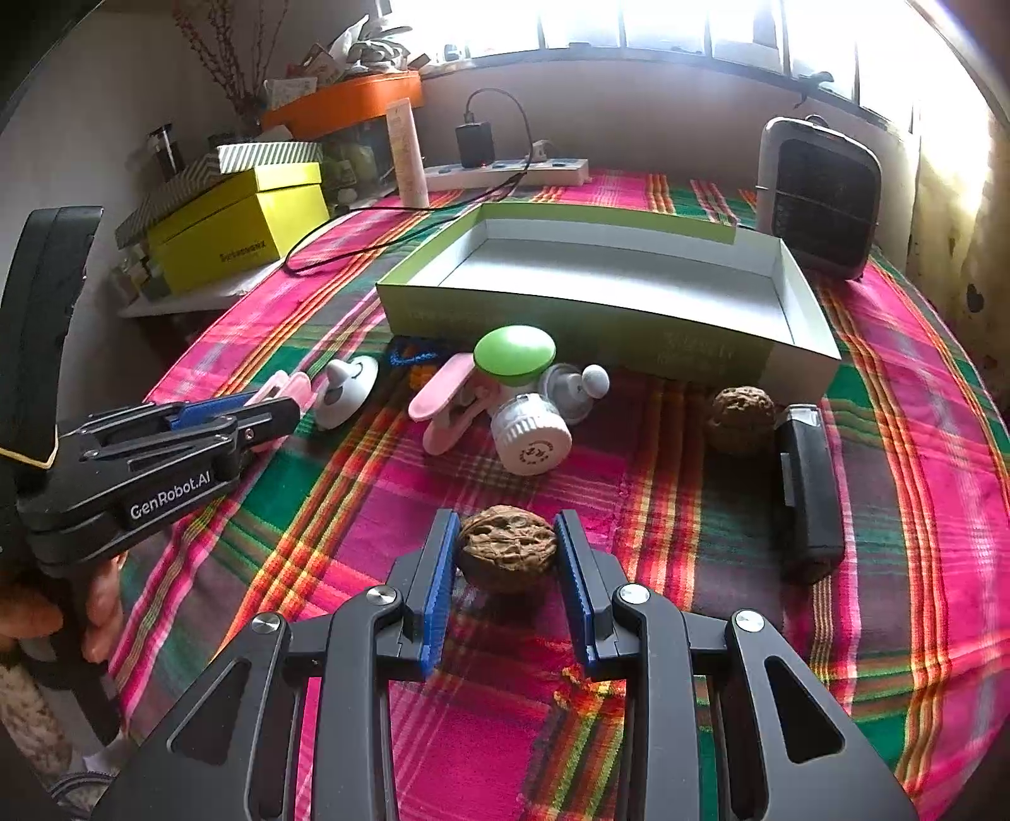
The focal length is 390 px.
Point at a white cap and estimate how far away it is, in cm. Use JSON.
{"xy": [531, 434], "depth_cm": 13.2}
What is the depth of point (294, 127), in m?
0.438
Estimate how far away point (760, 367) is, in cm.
13.8
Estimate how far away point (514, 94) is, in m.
0.484
